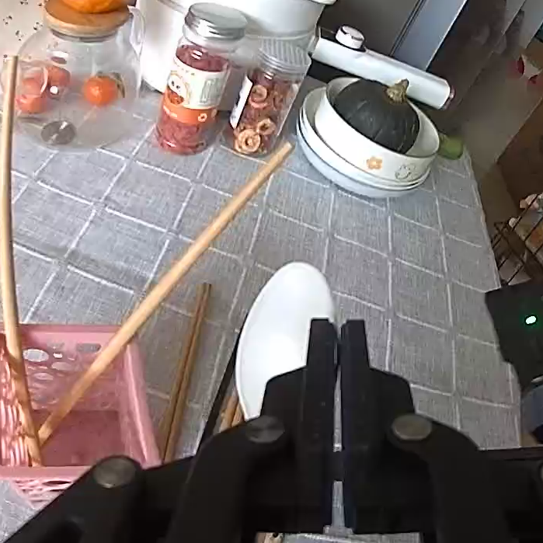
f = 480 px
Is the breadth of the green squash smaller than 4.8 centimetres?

No.

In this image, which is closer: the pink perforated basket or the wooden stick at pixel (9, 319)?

The wooden stick.

